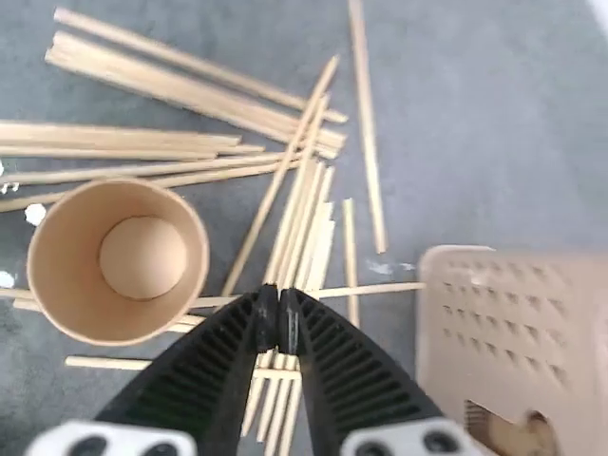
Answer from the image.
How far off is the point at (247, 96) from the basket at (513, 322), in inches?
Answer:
8.5 in
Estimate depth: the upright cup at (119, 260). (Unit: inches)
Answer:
10.6 in
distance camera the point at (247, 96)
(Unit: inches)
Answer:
11.5 in
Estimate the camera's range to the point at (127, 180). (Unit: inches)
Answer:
8.3 in
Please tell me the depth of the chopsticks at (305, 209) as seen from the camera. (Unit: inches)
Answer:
11.8 in
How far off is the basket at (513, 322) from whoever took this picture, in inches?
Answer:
9.1 in
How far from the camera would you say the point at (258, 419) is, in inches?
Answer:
11.4 in
